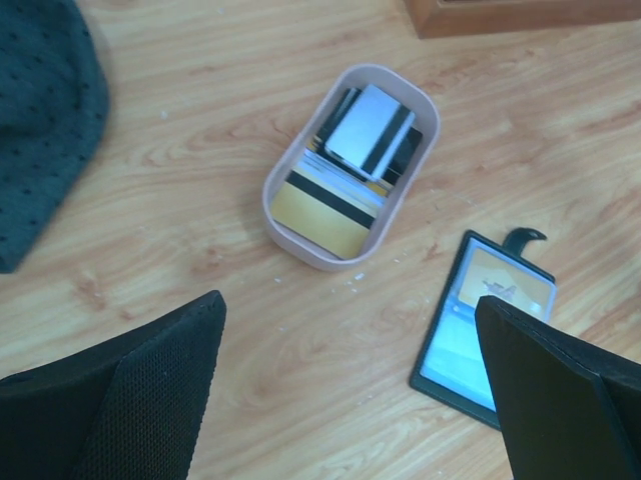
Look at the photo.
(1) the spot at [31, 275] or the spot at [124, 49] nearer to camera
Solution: spot at [31, 275]
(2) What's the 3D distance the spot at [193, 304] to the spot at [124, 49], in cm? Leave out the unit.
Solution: 35.2
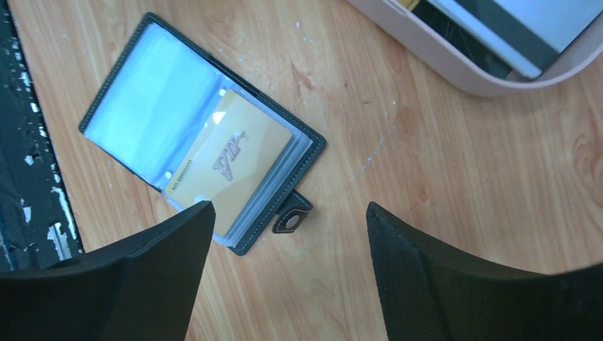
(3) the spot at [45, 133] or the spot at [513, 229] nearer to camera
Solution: spot at [513, 229]
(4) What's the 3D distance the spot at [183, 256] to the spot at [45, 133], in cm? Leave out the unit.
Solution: 21.4
